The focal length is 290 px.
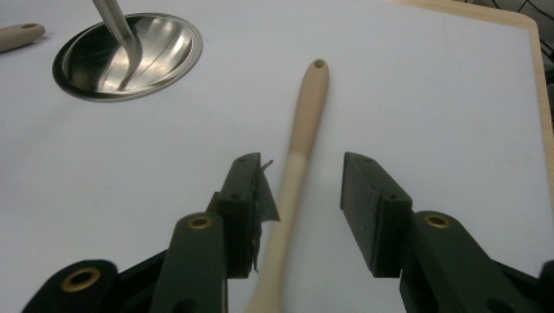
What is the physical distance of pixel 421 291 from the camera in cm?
6.5

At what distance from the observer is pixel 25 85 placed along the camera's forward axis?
0.878 feet

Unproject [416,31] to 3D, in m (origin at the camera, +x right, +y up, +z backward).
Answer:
(0.156, 0.140, -0.315)

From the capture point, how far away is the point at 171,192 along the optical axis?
20.2 centimetres

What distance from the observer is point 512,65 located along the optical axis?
0.279m

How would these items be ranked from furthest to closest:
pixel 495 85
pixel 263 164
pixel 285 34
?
pixel 285 34, pixel 495 85, pixel 263 164

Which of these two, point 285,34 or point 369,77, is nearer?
point 369,77

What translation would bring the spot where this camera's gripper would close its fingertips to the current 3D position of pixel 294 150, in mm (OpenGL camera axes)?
(5, 11, -101)

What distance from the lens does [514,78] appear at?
0.877ft

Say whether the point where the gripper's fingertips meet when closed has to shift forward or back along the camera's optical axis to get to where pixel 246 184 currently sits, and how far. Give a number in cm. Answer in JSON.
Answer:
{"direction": "back", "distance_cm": 2.9}

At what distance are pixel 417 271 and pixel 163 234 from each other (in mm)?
161

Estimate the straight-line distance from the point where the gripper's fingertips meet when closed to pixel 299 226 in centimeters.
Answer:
8.5

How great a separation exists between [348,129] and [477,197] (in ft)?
0.335

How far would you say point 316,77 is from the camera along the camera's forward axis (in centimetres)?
25.2

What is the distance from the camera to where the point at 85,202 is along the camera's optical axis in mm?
198

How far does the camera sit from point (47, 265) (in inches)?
6.84

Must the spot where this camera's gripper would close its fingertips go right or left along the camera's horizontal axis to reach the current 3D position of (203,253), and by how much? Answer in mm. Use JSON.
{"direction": "left", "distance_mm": 24}

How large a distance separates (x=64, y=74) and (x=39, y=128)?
62 millimetres

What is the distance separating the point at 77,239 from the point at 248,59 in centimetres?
21.1

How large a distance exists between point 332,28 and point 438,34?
117 millimetres

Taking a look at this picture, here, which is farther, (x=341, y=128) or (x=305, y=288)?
(x=341, y=128)

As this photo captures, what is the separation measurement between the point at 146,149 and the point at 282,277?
0.143 metres

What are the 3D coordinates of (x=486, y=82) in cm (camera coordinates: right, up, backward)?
(19.8, 7.0, -26.5)

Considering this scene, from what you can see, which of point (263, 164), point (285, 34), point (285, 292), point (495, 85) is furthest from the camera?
point (285, 34)

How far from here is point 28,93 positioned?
261mm

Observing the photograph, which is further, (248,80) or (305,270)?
(248,80)

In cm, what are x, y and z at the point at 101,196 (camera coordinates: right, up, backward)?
(-12.4, -2.8, -20.0)
